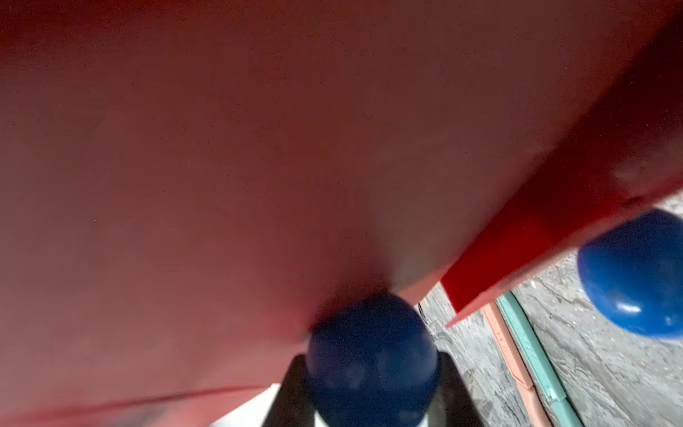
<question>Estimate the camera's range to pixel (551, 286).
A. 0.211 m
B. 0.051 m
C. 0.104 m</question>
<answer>A</answer>
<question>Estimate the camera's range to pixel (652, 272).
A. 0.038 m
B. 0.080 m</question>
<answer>B</answer>
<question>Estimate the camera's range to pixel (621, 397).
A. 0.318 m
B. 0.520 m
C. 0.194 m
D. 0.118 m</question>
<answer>C</answer>
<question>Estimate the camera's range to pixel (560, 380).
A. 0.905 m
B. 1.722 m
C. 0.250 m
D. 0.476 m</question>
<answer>C</answer>
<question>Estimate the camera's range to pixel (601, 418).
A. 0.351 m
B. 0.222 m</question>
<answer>B</answer>
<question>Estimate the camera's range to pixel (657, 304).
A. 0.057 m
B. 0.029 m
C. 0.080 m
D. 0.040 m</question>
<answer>C</answer>
